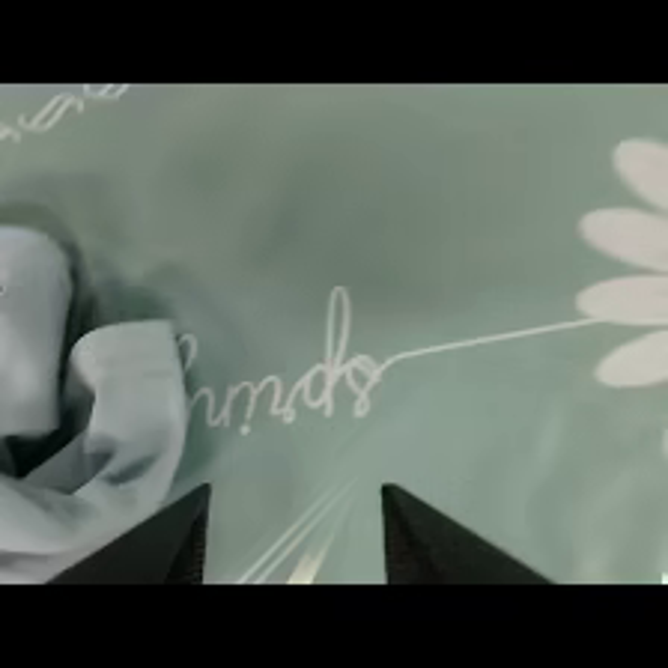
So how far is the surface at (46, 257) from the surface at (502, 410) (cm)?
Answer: roughly 18.6 cm
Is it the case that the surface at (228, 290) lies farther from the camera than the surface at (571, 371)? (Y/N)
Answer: Y
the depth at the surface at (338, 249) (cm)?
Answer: roughly 22.7 cm
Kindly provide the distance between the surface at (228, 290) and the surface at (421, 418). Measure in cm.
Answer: roughly 8.3 cm
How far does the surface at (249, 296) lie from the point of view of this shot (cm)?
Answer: roughly 24.6 cm
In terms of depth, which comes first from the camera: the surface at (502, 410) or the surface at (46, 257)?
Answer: the surface at (502, 410)
